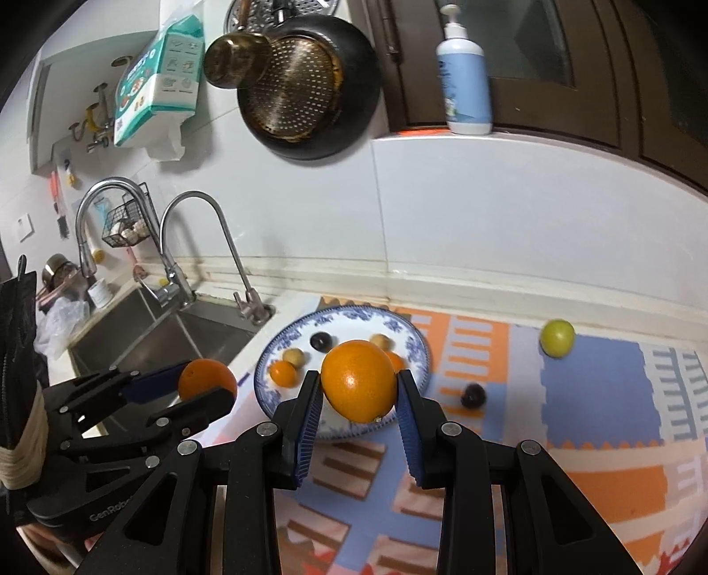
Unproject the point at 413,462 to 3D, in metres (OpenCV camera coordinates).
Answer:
(0.017, 0.050, 0.075)

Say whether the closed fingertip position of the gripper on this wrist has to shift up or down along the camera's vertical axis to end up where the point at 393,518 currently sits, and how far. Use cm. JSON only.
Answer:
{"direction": "down", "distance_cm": 14.7}

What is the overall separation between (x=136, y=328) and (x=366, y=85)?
73.8cm

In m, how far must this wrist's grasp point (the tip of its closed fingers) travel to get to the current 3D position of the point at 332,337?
0.255

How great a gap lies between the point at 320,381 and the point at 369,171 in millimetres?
310

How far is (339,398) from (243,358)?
12.70 inches

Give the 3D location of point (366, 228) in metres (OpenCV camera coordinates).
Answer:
(0.012, -0.114, 0.396)

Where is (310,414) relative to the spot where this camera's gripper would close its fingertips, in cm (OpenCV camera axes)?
(-1.8, 0.3, -3.9)

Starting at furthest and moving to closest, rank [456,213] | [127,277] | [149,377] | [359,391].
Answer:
[127,277]
[456,213]
[149,377]
[359,391]

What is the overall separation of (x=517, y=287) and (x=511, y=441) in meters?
0.218

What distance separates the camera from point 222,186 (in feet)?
1.476

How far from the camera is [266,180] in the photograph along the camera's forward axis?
0.407m

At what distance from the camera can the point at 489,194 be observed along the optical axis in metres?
0.294

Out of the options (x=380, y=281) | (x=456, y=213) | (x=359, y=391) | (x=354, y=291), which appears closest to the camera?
(x=359, y=391)

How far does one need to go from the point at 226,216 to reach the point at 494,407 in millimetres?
564

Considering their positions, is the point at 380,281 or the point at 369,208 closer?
the point at 369,208

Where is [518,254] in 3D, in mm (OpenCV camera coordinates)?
(218, -69, 322)

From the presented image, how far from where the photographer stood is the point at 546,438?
0.671ft

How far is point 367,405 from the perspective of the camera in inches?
4.05

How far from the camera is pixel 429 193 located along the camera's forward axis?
0.326 meters

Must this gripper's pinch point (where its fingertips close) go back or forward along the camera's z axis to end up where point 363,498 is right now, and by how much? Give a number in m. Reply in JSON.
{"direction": "forward", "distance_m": 0.071}

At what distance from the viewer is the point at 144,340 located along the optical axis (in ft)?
1.605

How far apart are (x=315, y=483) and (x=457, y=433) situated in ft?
0.677

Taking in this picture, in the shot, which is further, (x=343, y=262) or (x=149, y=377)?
(x=343, y=262)

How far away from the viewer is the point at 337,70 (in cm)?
22.4

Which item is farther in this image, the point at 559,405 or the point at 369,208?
the point at 369,208

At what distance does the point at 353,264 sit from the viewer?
445 mm
